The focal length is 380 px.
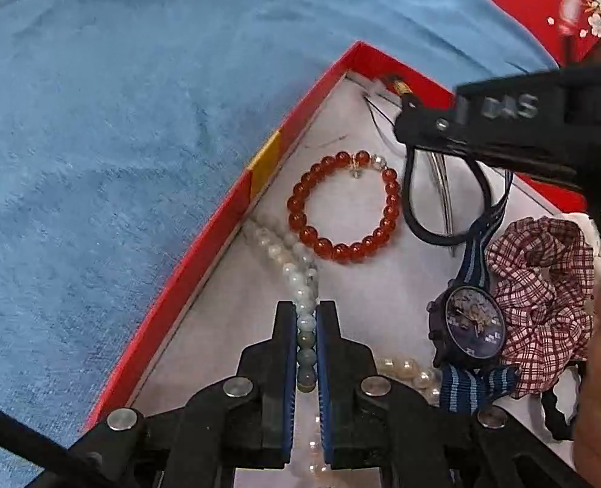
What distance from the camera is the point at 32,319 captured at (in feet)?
0.359

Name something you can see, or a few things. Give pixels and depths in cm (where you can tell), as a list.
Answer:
- watch (473, 322): 14.9 cm
- red bracelet (344, 205)
- checked scrunchie (541, 288): 14.4 cm
- blue cloth (98, 113): 15.3 cm
- red box (212, 236): 12.3 cm

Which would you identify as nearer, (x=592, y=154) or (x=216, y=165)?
(x=592, y=154)

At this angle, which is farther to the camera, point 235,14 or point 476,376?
point 235,14

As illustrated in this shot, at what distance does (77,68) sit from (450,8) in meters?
0.404

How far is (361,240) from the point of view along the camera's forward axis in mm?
166

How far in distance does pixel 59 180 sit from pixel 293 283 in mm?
108

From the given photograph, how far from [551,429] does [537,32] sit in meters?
0.510

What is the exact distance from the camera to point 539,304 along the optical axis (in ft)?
0.492

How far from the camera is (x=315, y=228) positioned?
161mm

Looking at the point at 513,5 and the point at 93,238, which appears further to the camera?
the point at 513,5

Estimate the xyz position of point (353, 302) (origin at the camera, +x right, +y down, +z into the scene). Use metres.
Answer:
(0.022, 0.024, 0.151)

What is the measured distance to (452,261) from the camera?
7.02 inches

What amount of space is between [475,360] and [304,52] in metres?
0.206

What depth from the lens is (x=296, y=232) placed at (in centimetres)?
15.7

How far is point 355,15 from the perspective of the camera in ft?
0.900

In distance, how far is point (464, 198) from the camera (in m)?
0.202

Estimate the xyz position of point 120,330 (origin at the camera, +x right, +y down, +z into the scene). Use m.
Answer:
(-0.063, 0.031, 0.119)
